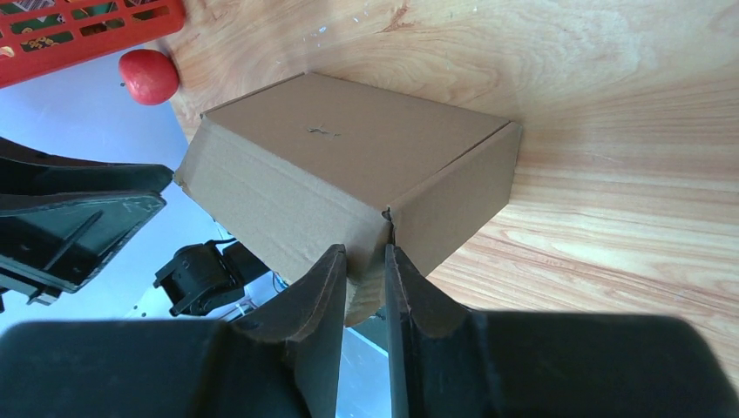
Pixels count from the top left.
Operator: how far is it the surface at 581,23 to the surface at 525,25
Give it in millimetres. Leave out the unit.
Robot: 23
Operator: The surface at 581,23 — depth, in millimetres? Leave out the unit.
Robot: 144
Operator: Please tell me whether the surface at 419,201 or the surface at 327,161 is farther from the camera.
Robot: surface at 327,161
Operator: how far apart the surface at 680,188 and the surface at 327,161
Give it in millimetres. Leave out the unit.
Robot: 143
Operator: Assess if the surface at 680,188 is at a larger distance from the camera than the surface at 164,88.
Robot: No
Operator: Depth reading at the surface at 525,25, in millimetres? Leave out the unit.
Robot: 161
